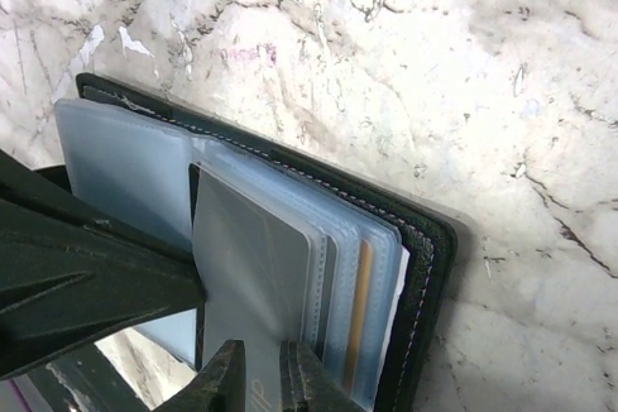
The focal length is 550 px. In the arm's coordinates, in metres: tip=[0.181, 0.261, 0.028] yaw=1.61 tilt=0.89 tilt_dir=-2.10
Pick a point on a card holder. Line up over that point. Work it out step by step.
Card holder: pixel (430, 240)
Spot straight below the gripper: (315, 324)
Gap right in the picture ~ 0.039 m
Gap up in the picture ~ 0.039 m
Picture right, in the arm's axes = (cos(yaw), sin(yaw)) = (cos(1.61), sin(1.61)) = (-0.039, 0.999)
Picture up, in the arm's axes = (-sin(yaw), cos(yaw)) = (-0.999, -0.039)
Move = gap right * picture right + gap up * picture up = 0.039 * (-0.039, 0.999) + 0.039 * (-0.999, -0.039) = (-0.040, 0.037) m
New position = tip + move = (0.181, 0.261) + (-0.040, 0.037) = (0.141, 0.298) m
Distance to move = sqrt((-0.040)**2 + 0.037**2) = 0.054 m
Lined up to begin with (within 0.02 m)? 0.054 >= 0.02, so no
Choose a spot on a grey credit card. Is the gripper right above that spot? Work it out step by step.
Grey credit card: pixel (252, 250)
Spot straight below the gripper: (315, 324)
Gap right in the picture ~ -0.012 m
Gap up in the picture ~ 0.023 m
Picture right, in the arm's axes = (cos(yaw), sin(yaw)) = (cos(1.61), sin(1.61)) = (-0.039, 0.999)
Picture up, in the arm's axes = (-sin(yaw), cos(yaw)) = (-0.999, -0.039)
Move = gap right * picture right + gap up * picture up = -0.012 * (-0.039, 0.999) + 0.023 * (-0.999, -0.039) = (-0.023, -0.013) m
New position = tip + move = (0.181, 0.261) + (-0.023, -0.013) = (0.158, 0.248) m
Distance to move = sqrt((-0.023)**2 + (-0.013)**2) = 0.026 m
Lined up (within 0.02 m)? 0.026 >= 0.02, so no
